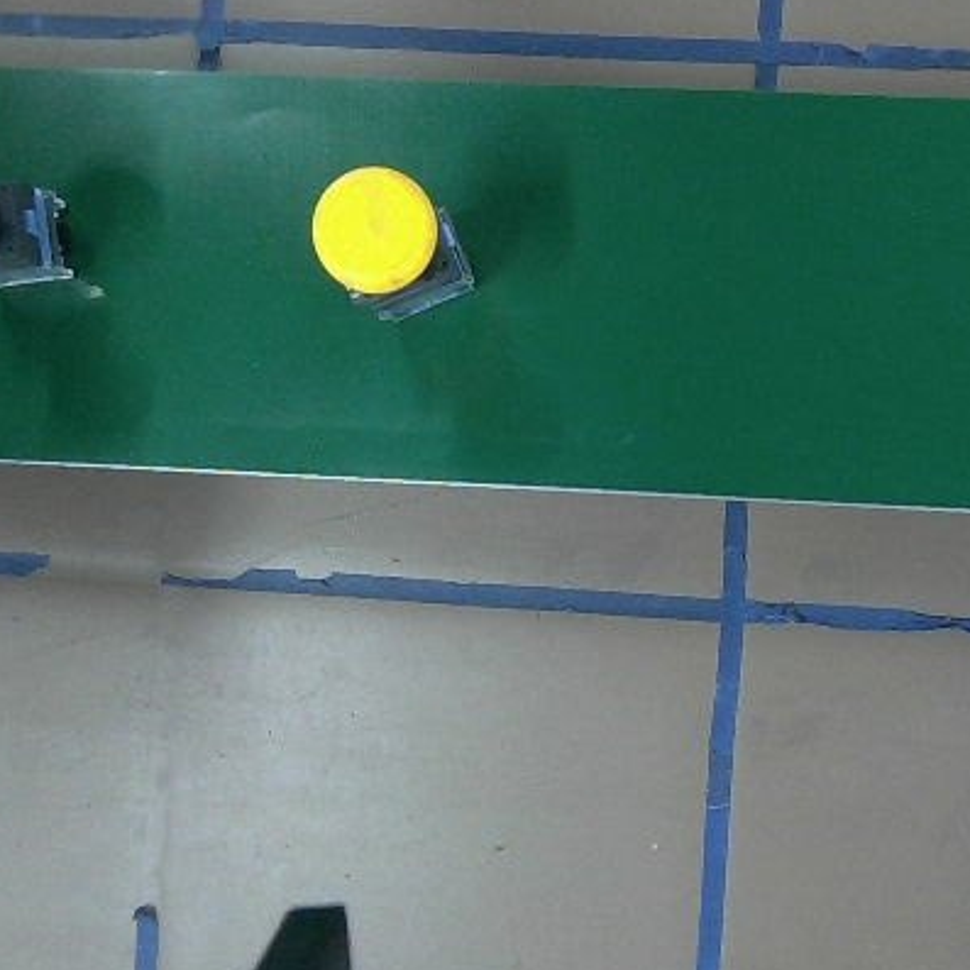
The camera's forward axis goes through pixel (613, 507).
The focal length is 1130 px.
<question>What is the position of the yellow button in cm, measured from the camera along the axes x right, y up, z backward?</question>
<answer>(-7.7, 9.1, -36.2)</answer>
